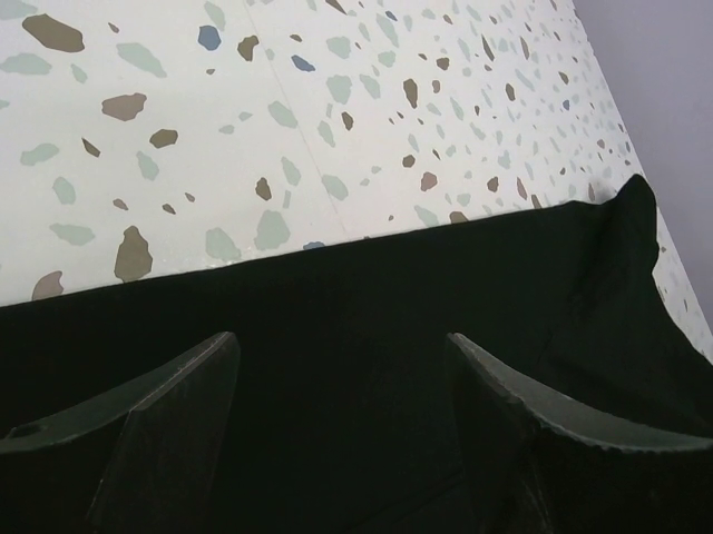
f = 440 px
pixel 134,98 z-depth - 19.8 cm
pixel 252,436 z-depth - 19.2 cm
pixel 302,139 z-depth - 25.0 cm
pixel 97,208 z-depth - 17.9 cm
pixel 323,268 z-depth - 23.4 cm
pixel 218,230 z-depth - 20.8 cm
estimated 3D distance, pixel 287,325 to pixel 97,208 - 9.7 cm
